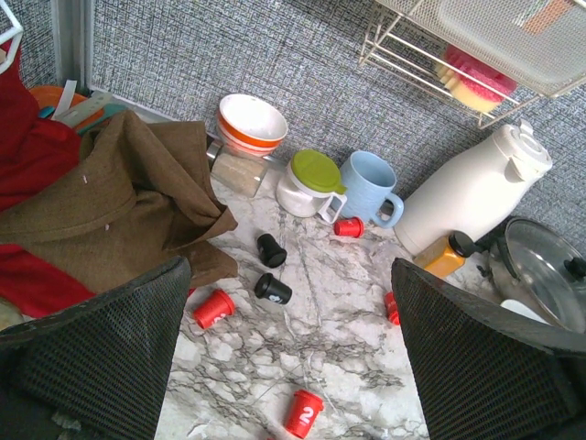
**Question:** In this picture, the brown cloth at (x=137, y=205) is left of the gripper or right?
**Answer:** left

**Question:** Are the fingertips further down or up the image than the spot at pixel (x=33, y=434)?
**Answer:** up

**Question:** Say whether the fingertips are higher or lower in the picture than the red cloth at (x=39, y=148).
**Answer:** lower

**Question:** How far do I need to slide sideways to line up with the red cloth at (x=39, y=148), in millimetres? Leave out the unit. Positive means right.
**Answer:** -309

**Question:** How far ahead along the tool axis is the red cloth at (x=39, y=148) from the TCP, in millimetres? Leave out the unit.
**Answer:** 270

